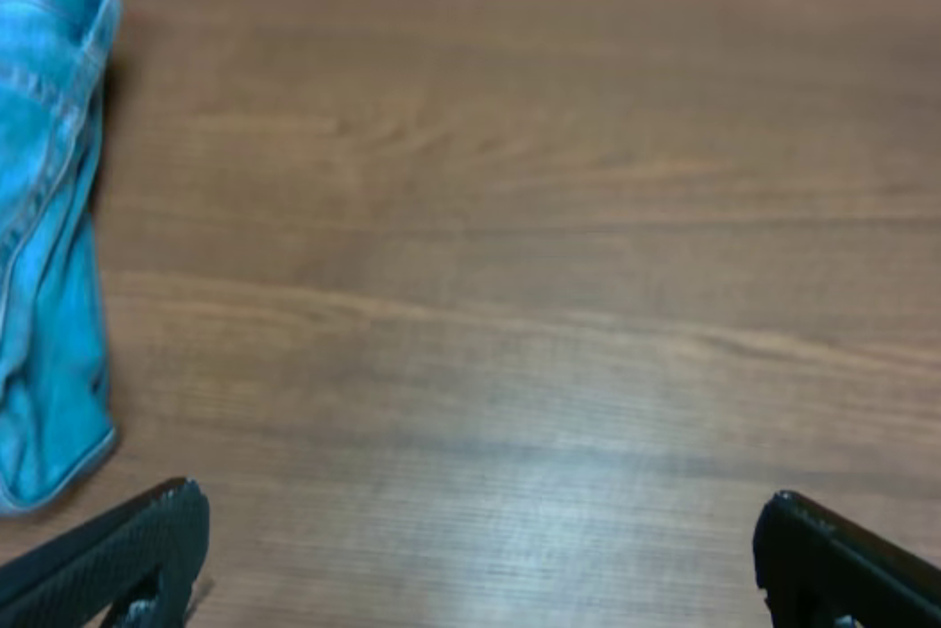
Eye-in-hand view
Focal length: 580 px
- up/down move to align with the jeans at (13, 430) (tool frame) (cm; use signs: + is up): -6.5
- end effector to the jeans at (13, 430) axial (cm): 10.3
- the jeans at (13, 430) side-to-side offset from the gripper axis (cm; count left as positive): 17.8
